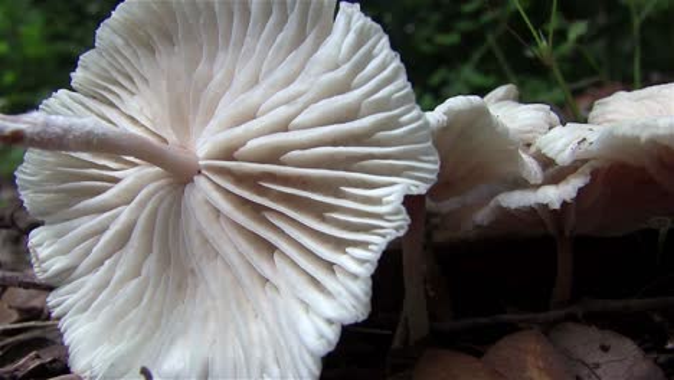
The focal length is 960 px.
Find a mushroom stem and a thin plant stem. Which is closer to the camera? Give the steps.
Mushroom stem: pixel (414, 275), depth: about 19.5 cm
Thin plant stem: pixel (565, 89), depth: about 24.6 cm
Comparison: 19.5 < 24.6
Closer to the camera: mushroom stem
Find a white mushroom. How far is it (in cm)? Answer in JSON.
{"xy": [483, 154], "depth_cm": 18.9}
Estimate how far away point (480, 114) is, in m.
0.18
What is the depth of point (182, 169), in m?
0.19
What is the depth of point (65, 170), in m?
0.20
